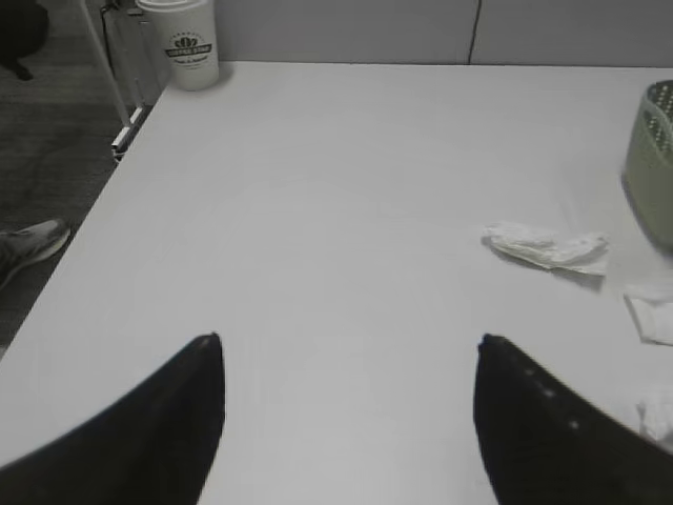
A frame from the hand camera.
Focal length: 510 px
the spot at [294, 200] distance to camera:
0.515 m
depth to the white cup seen at [189, 43]:
0.596 m
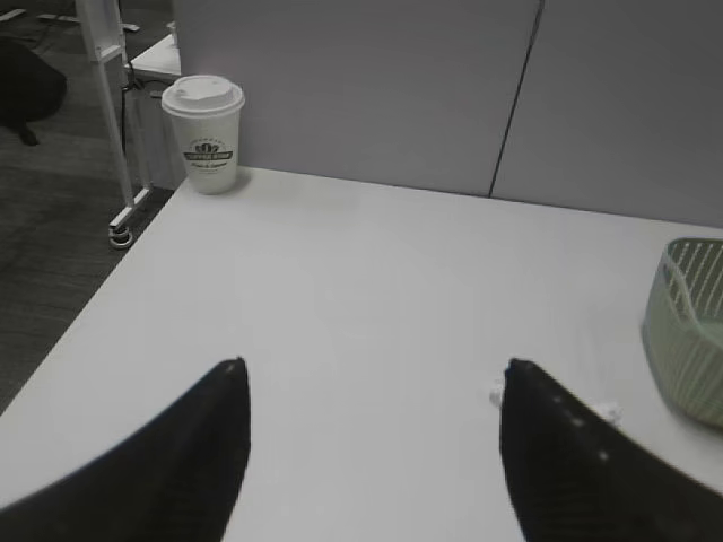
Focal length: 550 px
the white paper cup seen at [203, 133] distance to camera:
0.617 m
depth to the spot at [27, 154]:
1.983 m
